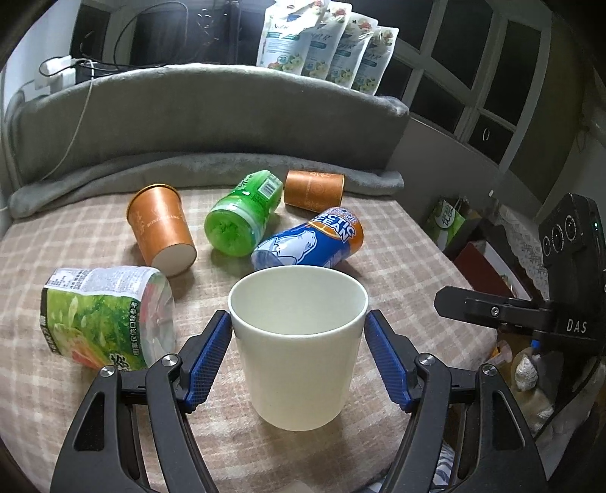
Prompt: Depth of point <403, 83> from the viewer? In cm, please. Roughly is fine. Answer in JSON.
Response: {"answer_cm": 105}

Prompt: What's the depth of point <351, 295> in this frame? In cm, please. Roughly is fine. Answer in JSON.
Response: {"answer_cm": 13}

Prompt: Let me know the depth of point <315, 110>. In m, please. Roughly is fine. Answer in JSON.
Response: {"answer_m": 0.35}

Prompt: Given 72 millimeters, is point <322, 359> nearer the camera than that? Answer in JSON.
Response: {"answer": false}

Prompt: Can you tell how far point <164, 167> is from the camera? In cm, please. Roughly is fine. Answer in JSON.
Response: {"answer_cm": 30}

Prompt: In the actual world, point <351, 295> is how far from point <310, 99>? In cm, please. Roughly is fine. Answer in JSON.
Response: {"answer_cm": 35}

